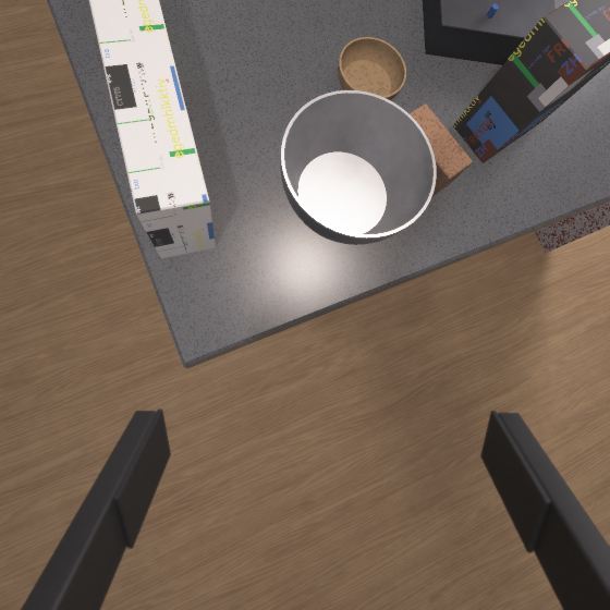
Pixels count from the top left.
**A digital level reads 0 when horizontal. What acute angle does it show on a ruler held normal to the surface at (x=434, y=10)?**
About 0°.

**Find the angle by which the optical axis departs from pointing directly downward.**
About 15°.

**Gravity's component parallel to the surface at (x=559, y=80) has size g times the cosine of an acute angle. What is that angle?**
About 0°.

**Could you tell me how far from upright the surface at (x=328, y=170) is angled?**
About 90°.

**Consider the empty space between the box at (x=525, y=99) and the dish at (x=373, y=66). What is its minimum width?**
About 4.9 cm.

